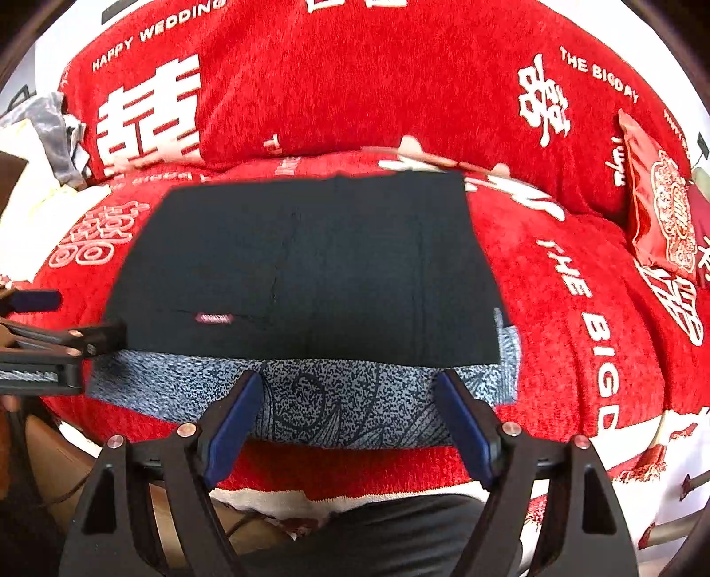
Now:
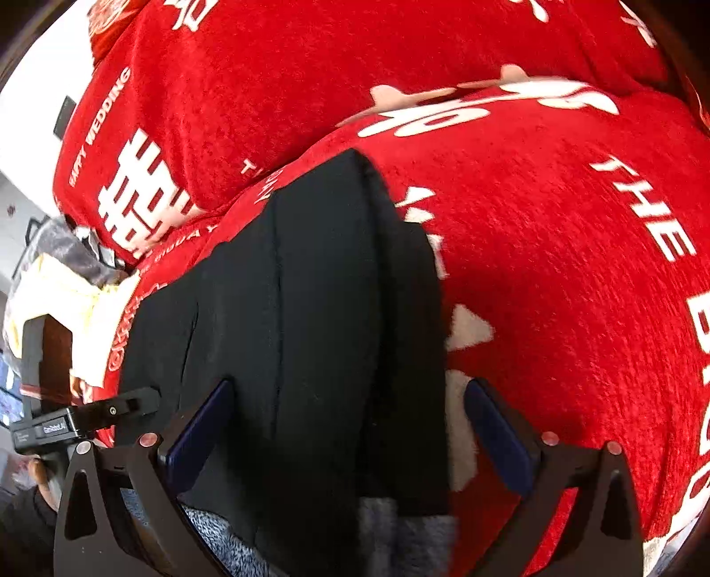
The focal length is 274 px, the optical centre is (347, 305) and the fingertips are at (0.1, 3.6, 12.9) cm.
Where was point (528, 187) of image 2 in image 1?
[499, 237]
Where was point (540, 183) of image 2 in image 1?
[506, 238]
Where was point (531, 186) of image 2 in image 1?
[500, 237]
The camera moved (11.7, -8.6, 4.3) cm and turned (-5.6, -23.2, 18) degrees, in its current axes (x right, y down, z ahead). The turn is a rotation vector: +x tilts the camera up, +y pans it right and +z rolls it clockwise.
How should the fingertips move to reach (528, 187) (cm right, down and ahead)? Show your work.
Match in image 1: (499, 237)
Lens distortion: noticeable, but triangulation still works here
Without the rotation = (499, 237) rotated by (5.6, 23.2, -18) degrees = (658, 86)
Parallax in x = 658 − 528 = 130 px
Pixels from centre = 658 − 347 = 311 px
Depth = (focal length × move right − pixels from centre × move ahead) / parallax = (274 × 11.7 − 311 × 4.3) / 130 = (3205.8 − 1337.3) / 130 = 1868.5 / 130 = 14.4 cm
Right of the camera ≈ 12.4 cm
Down from the camera ≈ -8.0 cm
From the fingertips = (right, down, depth) − fingertips = (12.4, -8.0, 14.4) − (0.1, 3.6, 12.9) = (12.3, -11.6, 1.5) cm
Between the fingers? no
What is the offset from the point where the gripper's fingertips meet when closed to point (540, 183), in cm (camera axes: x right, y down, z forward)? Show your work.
Match in image 1: (506, 238)
Lens distortion: noticeable, but triangulation still works here
Without the rotation = (506, 238) rotated by (5.6, 23.2, -18) degrees = (672, 82)
Parallax in x = 672 − 540 = 132 px
Pixels from centre = 672 − 347 = 325 px
Depth = (focal length × move right − pixels from centre × move ahead) / parallax = (274 × 11.7 − 325 × 4.3) / 132 = (3205.8 − 1397.5) / 132 = 1808.3 / 132 = 13.7 cm
Right of the camera ≈ 13.0 cm
Down from the camera ≈ -8.2 cm
From the fingertips = (right, down, depth) − fingertips = (13.0, -8.2, 13.7) − (0.1, 3.6, 12.9) = (12.9, -11.8, 0.8) cm
Between the fingers? no
